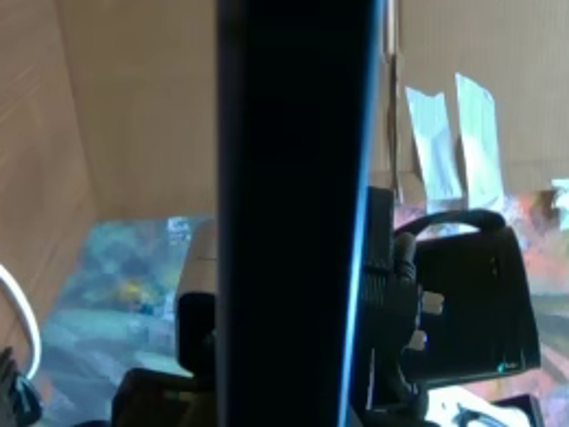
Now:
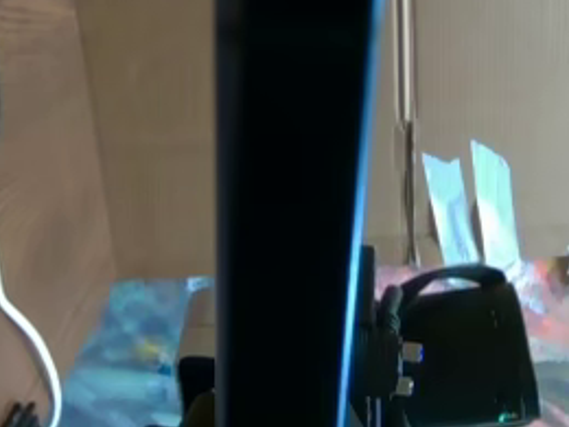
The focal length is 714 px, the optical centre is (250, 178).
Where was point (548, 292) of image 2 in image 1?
[530, 226]
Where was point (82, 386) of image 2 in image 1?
[62, 328]
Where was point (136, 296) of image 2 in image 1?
[117, 237]
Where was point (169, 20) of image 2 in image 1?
out of view
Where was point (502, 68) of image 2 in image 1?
out of view
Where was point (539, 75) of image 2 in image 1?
[527, 5]
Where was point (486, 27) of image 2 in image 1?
out of view
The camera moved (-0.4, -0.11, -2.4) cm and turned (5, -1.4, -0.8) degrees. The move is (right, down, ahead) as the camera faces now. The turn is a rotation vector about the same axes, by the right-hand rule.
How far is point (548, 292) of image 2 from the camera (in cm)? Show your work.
Match in image 1: (530, 226)
Lens distortion: small
Corrected for the turn = (530, 226) rotated by (-5, 1.4, 0.8) degrees = (552, 294)
Shift in x = 552 - 548 = 4 px, too small to triangulate
Depth by eye ≈ 106.3 cm
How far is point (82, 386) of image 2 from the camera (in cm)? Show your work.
Match in image 1: (62, 328)
Lens distortion: small
Corrected for the turn = (62, 328) rotated by (-5, 1.4, 0.8) degrees = (74, 391)
Shift in x = 74 - 82 = -8 px, too small to triangulate
Depth by eye ≈ 112.3 cm
